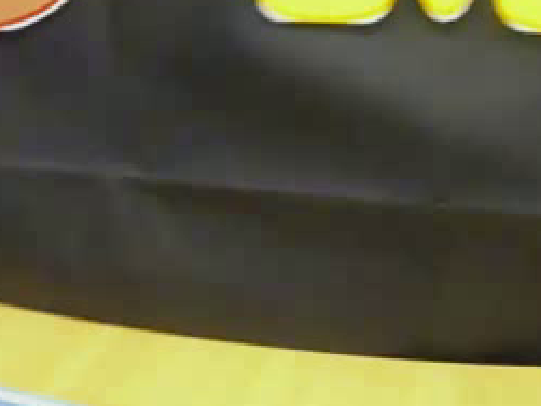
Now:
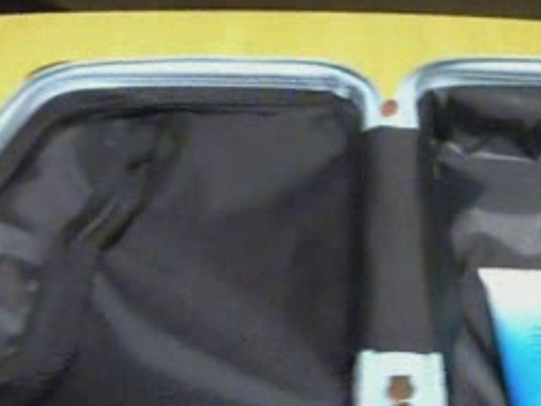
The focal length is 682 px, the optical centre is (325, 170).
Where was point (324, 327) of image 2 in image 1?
out of view
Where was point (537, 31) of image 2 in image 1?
[377, 362]
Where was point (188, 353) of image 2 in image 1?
out of view
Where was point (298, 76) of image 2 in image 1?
out of view
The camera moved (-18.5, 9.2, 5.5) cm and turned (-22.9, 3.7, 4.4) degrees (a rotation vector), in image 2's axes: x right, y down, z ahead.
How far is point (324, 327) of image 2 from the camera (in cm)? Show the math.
Same point in image 1: out of view, so can't triangulate
Estimated depth ≈ 25.5 cm
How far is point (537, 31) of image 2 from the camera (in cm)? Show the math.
Same point in image 1: (377, 362)
Lens distortion: too large to triangulate
Estimated depth ≈ 60.5 cm
